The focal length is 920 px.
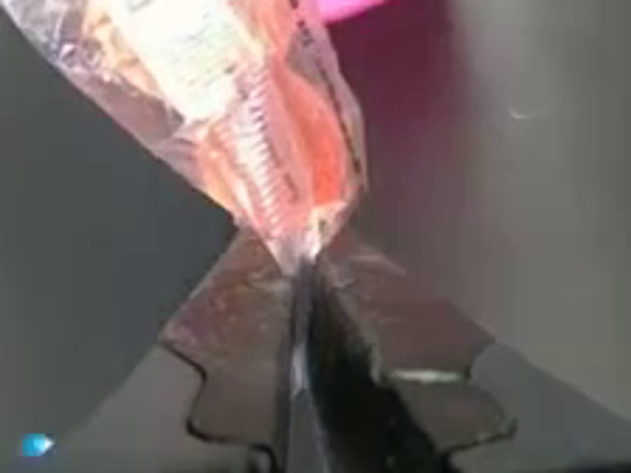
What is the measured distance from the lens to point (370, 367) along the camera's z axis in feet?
0.256

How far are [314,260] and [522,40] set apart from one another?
0.284m

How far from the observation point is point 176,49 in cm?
9.3

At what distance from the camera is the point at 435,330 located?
0.080 metres

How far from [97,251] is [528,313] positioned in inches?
6.11

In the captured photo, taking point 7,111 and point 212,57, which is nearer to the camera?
point 212,57

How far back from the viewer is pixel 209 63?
0.094m

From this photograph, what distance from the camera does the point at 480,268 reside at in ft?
1.028

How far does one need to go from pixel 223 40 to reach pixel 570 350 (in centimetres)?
22.4

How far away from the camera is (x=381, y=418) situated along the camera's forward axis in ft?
0.255

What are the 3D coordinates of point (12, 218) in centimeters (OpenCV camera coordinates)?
(-12.3, -0.7, 36.0)

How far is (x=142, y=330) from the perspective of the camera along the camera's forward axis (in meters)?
0.323

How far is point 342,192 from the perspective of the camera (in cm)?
10.6

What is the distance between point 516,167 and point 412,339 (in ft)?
0.859

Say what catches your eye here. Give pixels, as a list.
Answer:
- clear crinkly candy packet (159,18)

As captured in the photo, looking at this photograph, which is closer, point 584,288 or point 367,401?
point 367,401

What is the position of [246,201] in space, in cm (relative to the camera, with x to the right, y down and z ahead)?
(-0.8, -0.4, 9.8)
